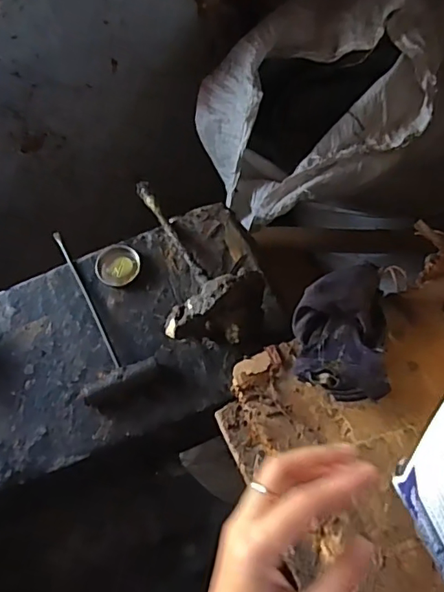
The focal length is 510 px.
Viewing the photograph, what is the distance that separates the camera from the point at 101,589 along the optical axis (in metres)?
1.15

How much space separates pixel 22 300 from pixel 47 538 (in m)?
0.66

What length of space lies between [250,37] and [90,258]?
1.344 ft

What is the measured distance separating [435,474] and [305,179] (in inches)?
18.13

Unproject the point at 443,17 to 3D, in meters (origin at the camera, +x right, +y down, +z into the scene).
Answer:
(0.327, -0.412, 0.747)

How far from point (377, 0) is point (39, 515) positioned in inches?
43.98

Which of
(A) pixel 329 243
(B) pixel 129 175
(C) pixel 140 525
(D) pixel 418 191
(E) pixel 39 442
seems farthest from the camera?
(C) pixel 140 525

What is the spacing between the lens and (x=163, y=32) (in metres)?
0.80

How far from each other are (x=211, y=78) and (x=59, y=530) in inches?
37.27

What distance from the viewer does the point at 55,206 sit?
980mm

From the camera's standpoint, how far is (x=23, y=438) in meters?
0.56

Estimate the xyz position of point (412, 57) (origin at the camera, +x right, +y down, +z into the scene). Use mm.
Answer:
(273, -343, 727)

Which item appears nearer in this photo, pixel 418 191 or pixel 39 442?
pixel 39 442

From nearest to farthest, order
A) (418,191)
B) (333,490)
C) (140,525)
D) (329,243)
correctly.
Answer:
(333,490) → (418,191) → (329,243) → (140,525)

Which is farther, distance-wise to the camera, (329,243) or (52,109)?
(329,243)

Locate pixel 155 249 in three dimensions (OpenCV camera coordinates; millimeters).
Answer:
(-87, -61, 650)

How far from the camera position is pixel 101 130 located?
89.1cm

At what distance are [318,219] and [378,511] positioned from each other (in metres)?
0.64

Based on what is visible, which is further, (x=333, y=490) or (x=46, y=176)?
(x=46, y=176)

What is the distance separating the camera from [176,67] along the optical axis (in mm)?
858

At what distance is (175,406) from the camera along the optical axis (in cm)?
58.8

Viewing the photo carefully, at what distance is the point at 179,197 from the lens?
1.05 meters

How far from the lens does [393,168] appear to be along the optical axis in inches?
30.75
